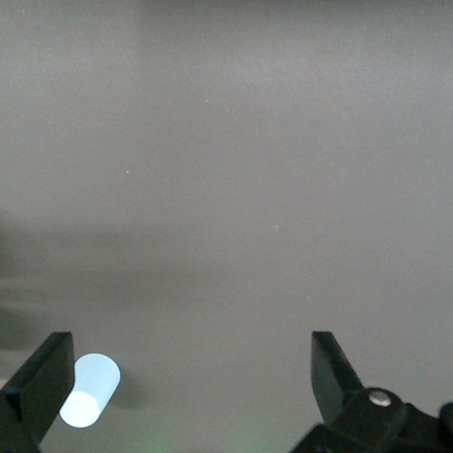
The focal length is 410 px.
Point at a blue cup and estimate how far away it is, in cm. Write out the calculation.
Location: (87, 390)
Endpoints: (79, 428), (103, 355)
Span in the image = √((103 − 79)² + (428 − 355)²) = 77 px
True span ≈ 10.6 cm
Distance = focal length × true span ÷ span in the image = 410 × 10.6 ÷ 77 = 56.4 cm
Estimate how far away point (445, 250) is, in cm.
59.3
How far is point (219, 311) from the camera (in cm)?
61.7
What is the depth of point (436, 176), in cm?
57.0
